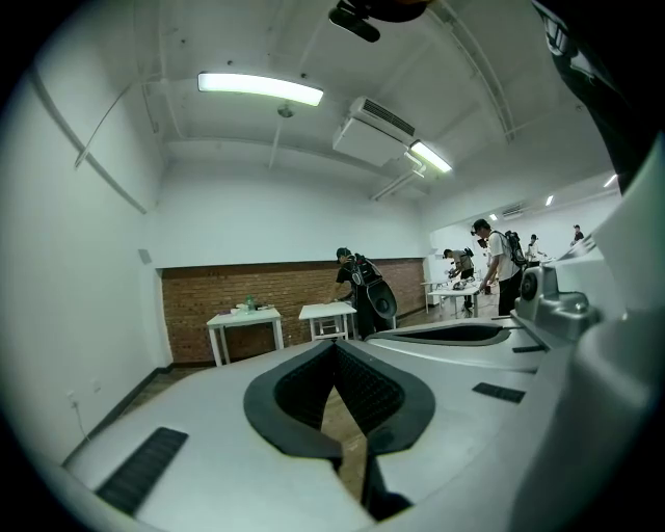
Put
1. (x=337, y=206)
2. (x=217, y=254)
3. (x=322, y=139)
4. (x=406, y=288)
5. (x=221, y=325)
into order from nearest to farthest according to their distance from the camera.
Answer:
(x=221, y=325)
(x=217, y=254)
(x=322, y=139)
(x=337, y=206)
(x=406, y=288)

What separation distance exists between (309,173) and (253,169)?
3.196ft

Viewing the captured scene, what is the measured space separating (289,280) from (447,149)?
392.8 centimetres

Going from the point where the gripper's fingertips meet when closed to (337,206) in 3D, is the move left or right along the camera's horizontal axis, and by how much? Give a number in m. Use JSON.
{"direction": "right", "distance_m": 0.124}

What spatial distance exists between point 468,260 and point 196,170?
5.374m

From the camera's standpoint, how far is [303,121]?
172.5 cm

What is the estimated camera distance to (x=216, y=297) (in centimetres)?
182.0

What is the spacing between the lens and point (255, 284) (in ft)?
6.840

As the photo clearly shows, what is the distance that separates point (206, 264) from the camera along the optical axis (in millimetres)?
1707

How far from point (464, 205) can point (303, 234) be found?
3.698m

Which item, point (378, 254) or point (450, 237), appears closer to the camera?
point (378, 254)

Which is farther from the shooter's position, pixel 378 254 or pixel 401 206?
pixel 401 206

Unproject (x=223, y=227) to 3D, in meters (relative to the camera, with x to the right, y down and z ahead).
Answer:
(-1.438, -0.504, 1.870)

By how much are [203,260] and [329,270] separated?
188.9cm

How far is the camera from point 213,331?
1332 mm

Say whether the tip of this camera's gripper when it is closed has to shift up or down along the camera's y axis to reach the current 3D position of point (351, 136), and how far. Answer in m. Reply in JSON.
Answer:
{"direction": "up", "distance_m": 1.606}

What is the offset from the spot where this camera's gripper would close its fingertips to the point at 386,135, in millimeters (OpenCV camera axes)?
(686, -1647, 1454)

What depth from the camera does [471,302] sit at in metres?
2.591

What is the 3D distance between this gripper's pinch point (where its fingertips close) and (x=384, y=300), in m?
1.881

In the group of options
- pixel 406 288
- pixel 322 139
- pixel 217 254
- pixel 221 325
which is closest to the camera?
pixel 221 325

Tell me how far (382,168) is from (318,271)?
2.427 m

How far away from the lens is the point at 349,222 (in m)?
2.838

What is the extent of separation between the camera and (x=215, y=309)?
1790 mm

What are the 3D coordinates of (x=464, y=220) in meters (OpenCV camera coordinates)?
(3.197, -1.027, 2.980)

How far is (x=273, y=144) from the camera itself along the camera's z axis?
1.809 m

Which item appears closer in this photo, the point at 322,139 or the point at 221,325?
the point at 221,325

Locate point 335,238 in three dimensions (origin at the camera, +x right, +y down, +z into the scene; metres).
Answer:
(0.087, -0.437, 2.641)
